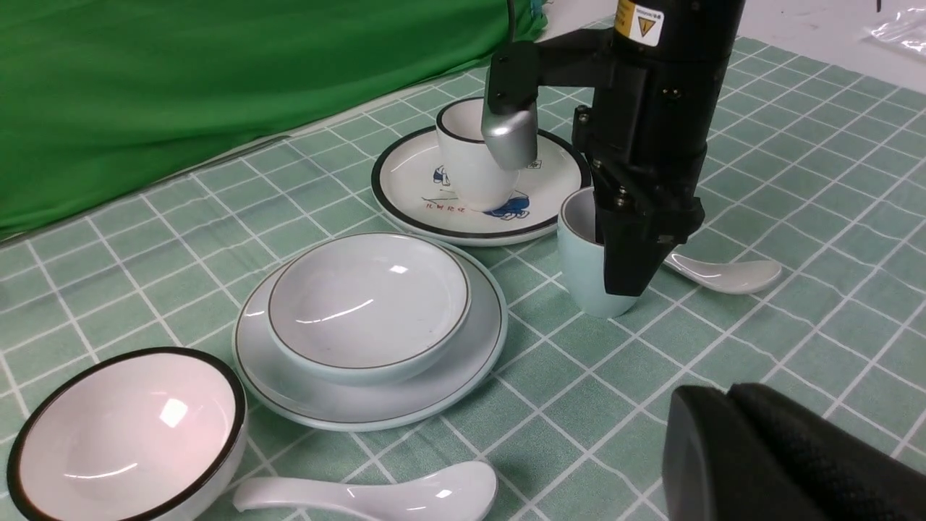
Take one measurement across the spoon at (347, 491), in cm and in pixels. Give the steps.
True span ≈ 14.1 cm
Endpoints: (236, 491), (496, 491)
Span in pixels = 496 - 236 = 260 px
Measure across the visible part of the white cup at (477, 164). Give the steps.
True span ≈ 9.4 cm
Endpoints: (447, 105), (500, 207)
Span in pixels = sqrt((500 - 447)^2 + (207 - 105)^2) = 115 px
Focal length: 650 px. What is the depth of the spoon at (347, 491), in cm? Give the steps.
Depth = focal length * true span / span in pixels = 650 * 14.1 / 260 = 35.2 cm
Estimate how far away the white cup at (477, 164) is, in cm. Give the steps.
Depth = focal length * true span / span in pixels = 650 * 9.4 / 115 = 53.1 cm
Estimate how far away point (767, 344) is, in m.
0.442
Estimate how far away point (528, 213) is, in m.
0.550
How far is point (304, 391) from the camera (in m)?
0.401
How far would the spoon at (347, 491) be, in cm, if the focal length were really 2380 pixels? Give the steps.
Depth = focal length * true span / span in pixels = 2380 * 14.1 / 260 = 129.1 cm
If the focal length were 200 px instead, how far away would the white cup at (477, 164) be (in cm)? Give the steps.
Depth = focal length * true span / span in pixels = 200 * 9.4 / 115 = 16.3 cm
